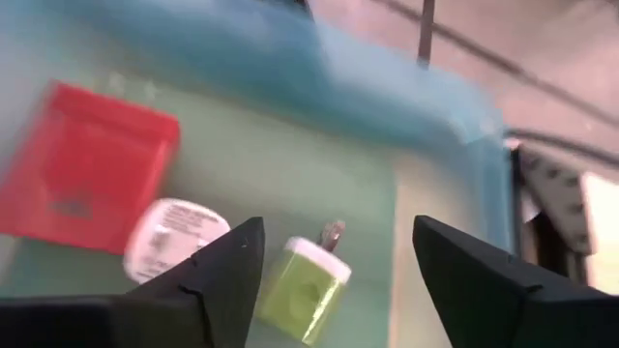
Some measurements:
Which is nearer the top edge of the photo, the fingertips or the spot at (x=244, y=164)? the spot at (x=244, y=164)
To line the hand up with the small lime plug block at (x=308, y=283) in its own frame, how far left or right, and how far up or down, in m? 0.013 m left and 0.028 m down
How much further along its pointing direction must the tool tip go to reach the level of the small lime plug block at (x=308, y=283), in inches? about 0.2 in
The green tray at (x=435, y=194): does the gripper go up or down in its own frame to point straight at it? down
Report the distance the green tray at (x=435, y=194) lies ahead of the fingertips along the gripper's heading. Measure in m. about 0.082 m
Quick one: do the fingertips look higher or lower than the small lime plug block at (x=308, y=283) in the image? higher
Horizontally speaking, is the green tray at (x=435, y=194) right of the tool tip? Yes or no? yes
